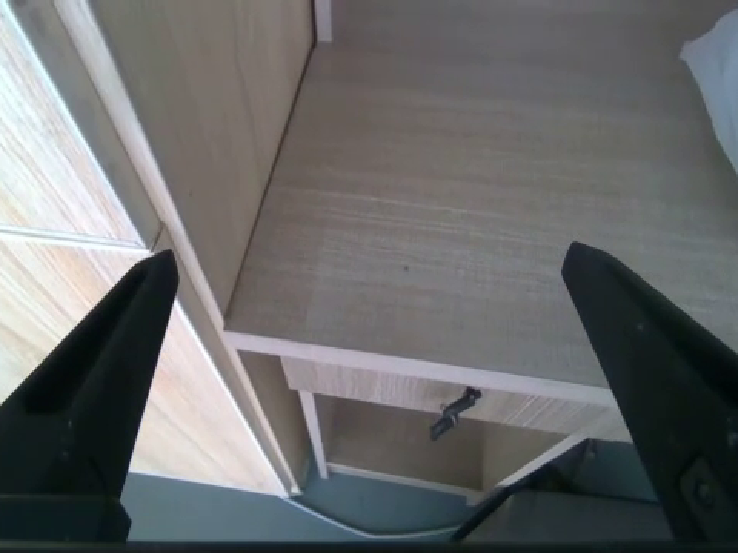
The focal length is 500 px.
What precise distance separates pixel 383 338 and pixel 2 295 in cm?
25.6

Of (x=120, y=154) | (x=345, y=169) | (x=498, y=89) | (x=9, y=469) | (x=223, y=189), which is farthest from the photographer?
(x=498, y=89)

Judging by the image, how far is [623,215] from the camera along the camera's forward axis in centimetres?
42.1

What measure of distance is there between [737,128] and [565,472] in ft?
2.625

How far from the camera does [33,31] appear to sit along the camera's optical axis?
5.86 inches

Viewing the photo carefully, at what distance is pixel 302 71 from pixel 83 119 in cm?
34.6

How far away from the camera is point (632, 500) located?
3.280ft

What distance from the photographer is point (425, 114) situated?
18.69 inches

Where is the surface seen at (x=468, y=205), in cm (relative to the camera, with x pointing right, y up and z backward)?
(8.0, 5.8, -41.9)

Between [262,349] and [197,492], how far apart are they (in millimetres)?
748

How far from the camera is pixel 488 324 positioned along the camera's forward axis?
36.2 cm

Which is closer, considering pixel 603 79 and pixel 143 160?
pixel 143 160

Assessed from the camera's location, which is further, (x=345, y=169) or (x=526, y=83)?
(x=526, y=83)

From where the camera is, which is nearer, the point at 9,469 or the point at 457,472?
the point at 9,469

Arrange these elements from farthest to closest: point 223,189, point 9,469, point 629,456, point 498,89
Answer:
1. point 629,456
2. point 498,89
3. point 223,189
4. point 9,469

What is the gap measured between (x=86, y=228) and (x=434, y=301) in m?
0.232

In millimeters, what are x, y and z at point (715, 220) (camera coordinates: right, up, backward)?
(272, 44, -424)

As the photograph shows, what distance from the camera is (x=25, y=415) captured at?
0.243ft

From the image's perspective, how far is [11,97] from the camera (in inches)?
6.62

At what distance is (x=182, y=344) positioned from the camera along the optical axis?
34.3cm

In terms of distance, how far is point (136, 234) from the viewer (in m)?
0.232

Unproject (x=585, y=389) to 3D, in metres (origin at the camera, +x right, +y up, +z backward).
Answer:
(0.142, -0.075, -0.346)

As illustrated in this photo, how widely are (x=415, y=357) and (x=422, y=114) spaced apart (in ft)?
0.793
